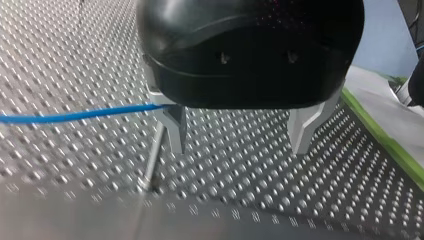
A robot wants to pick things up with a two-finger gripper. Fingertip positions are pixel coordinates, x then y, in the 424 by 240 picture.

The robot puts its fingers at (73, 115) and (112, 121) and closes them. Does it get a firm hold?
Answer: No

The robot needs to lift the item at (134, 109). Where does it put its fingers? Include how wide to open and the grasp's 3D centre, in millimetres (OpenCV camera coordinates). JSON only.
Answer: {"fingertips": [[87, 108], [98, 129]], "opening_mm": 38, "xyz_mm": [-127, -8, 319]}

